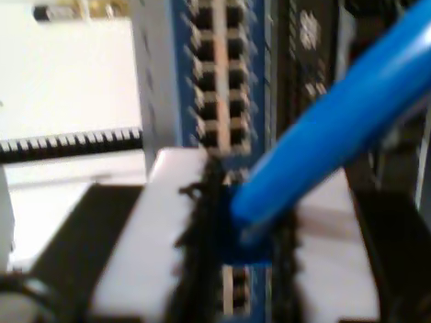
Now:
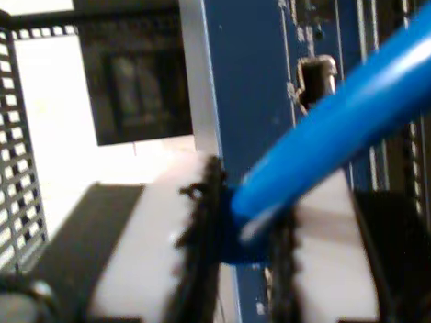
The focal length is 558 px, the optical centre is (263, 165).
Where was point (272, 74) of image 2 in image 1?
out of view
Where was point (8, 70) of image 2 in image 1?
out of view
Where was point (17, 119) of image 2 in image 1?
out of view
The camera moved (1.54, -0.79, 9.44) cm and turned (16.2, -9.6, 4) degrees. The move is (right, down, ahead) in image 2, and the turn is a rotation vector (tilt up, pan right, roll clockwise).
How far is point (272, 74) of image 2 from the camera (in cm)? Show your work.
Same point in image 1: out of view, so can't triangulate
Estimated depth ≈ 16.6 cm
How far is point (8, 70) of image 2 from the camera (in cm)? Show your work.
Same point in image 1: out of view, so can't triangulate
Estimated depth ≈ 53.2 cm
